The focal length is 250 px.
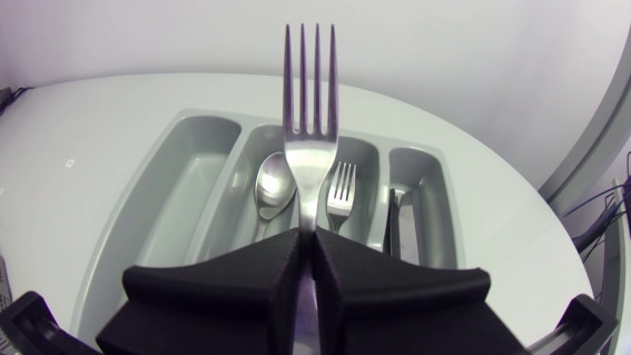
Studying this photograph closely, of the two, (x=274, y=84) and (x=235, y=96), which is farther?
(x=274, y=84)

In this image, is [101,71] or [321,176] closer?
[321,176]

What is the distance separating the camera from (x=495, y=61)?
352 millimetres

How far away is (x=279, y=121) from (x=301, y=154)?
0.503 feet

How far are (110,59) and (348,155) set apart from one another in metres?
0.589

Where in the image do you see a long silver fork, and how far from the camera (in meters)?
[312, 155], 0.097 meters

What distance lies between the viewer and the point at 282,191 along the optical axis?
240 millimetres

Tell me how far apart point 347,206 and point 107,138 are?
14.24 inches

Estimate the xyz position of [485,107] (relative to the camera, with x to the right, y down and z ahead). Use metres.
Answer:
(0.360, -0.143, 0.430)

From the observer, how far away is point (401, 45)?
0.370 m

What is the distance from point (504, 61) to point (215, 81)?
546 mm

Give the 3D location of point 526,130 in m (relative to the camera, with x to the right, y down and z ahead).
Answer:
(0.514, -0.106, 0.446)

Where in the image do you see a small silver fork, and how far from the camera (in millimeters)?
[341,185], 246 millimeters

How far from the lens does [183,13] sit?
34.1 cm

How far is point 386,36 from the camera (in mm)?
363

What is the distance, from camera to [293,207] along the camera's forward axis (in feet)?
0.755

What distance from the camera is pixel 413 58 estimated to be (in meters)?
0.385

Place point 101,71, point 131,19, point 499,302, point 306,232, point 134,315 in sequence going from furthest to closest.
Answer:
point 101,71 > point 131,19 > point 499,302 > point 306,232 > point 134,315

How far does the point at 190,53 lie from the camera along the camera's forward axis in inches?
15.96

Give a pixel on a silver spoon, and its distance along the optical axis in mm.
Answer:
[273, 185], 238 mm
